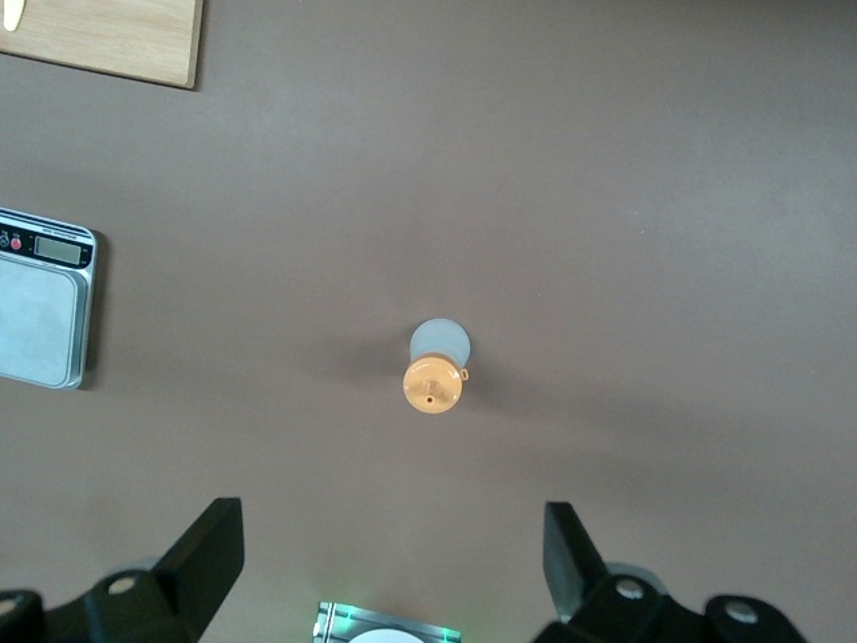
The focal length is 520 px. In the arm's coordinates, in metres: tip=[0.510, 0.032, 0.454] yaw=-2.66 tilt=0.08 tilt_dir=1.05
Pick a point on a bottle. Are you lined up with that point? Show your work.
Bottle: at (435, 369)
Spot straight below the gripper: (444, 313)
Offset right in the image ≈ -0.003 m
Offset up in the image ≈ -0.028 m
Image right, in the arm's axes = (cos(yaw), sin(yaw)) = (cos(-2.66), sin(-2.66)) = (-0.886, -0.463)
Image up, in the arm's axes = (-sin(yaw), cos(yaw)) = (0.463, -0.886)
Move = offset right × image right + offset up × image up = -0.003 × (-0.886, -0.463) + (-0.028) × (0.463, -0.886) = (-0.010, 0.026) m
New position = tip + move = (0.510, 0.032) + (-0.010, 0.026) = (0.500, 0.058) m
Length of the move = √((-0.010)² + 0.026²) = 0.028 m
Lined up (within 0.02 m)? 0.028 ≥ 0.02, so no
